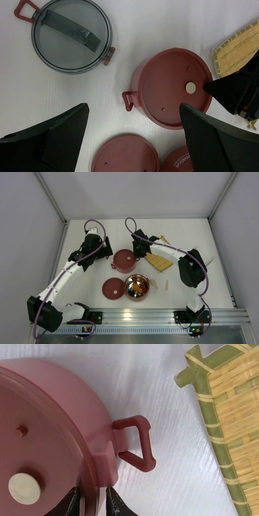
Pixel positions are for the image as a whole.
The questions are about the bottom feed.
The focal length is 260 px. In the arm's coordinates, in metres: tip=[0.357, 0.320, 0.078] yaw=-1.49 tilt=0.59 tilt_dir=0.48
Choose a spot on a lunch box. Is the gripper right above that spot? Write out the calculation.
Lunch box: at (78, 409)
Spot straight below the gripper: (91, 491)
Error right in the picture ≈ -0.009 m
Error up in the picture ≈ 0.046 m
Picture right, in the arm's axes = (cos(yaw), sin(yaw)) = (cos(-1.49), sin(-1.49)) = (0.081, -0.997)
Picture up, in the arm's axes = (-sin(yaw), cos(yaw)) = (0.997, 0.081)
Move = error right × picture right + error up × picture up = -0.009 × (0.081, -0.997) + 0.046 × (0.997, 0.081) = (0.045, 0.013) m
Target = tip + move = (0.357, 0.320) + (0.045, 0.013) = (0.402, 0.333) m
Distance to move = √(0.045² + 0.013²) = 0.047 m
Lined up (within 0.02 m)? 0.047 ≥ 0.02, so no
